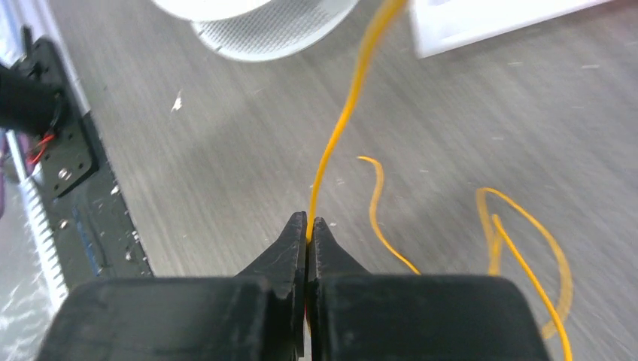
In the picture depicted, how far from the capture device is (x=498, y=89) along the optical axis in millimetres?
226

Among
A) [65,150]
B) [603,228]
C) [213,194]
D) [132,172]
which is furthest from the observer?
[65,150]

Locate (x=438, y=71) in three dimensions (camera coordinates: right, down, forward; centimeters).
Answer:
(9.2, -8.4, 24.1)

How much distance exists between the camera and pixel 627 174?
19.6 cm

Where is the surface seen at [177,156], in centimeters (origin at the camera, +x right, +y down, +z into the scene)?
(-13.3, -2.7, 31.2)

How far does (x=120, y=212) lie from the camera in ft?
1.07

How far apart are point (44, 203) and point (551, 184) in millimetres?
485

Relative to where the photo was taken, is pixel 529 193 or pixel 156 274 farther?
pixel 156 274

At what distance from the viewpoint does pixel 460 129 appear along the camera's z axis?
231mm

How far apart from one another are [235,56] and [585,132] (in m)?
0.28

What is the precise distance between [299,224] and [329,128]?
14.9 cm

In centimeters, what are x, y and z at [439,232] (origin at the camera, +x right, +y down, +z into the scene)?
(8.7, 3.4, 22.7)

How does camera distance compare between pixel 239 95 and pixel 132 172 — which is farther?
pixel 132 172

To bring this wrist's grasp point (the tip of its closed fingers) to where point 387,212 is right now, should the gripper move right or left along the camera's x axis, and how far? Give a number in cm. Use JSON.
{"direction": "right", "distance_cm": 5.7}

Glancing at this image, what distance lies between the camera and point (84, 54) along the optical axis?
1.242 ft

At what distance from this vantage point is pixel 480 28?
20.3 cm

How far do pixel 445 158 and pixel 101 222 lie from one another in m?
0.33

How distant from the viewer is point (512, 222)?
0.21 metres

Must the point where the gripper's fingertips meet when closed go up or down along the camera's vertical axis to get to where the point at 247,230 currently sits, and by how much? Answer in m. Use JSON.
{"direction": "down", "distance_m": 0.021}

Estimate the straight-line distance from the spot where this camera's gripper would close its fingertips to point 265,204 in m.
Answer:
0.13

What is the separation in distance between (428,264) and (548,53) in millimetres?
165

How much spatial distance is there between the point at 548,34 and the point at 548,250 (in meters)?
0.15

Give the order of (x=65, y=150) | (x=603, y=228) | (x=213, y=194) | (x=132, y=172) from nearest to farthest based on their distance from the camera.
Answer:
1. (x=603, y=228)
2. (x=213, y=194)
3. (x=132, y=172)
4. (x=65, y=150)

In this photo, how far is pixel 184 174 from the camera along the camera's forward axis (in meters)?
0.31

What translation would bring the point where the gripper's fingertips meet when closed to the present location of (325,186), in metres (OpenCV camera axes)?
(0.011, -0.017, 0.110)

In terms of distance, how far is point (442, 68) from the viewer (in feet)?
0.79
